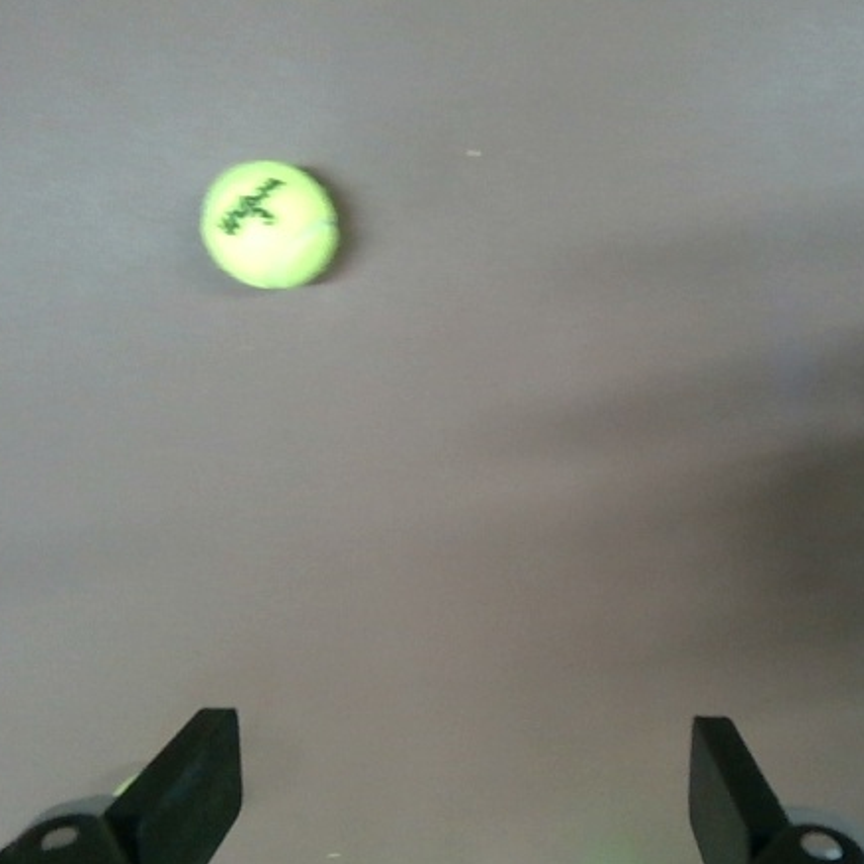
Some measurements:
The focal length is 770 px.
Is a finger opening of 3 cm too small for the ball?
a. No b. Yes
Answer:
b
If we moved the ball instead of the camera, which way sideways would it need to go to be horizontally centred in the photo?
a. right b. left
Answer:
a
